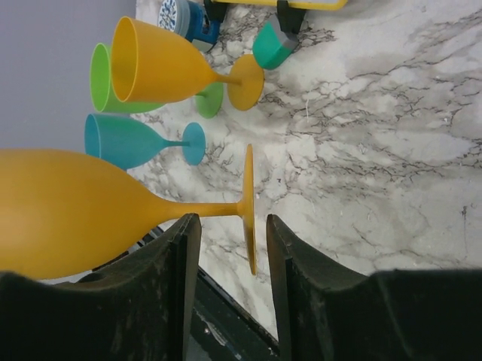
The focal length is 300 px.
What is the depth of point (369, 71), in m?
0.278
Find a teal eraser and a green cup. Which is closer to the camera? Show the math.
Teal eraser: at (273, 45), depth ~ 33.6 cm
Green cup: at (101, 71), depth ~ 38.8 cm
Compare the depths: 33.6 < 38.8
Closer to the camera: teal eraser
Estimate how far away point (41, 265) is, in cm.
15.1
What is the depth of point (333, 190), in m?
0.316
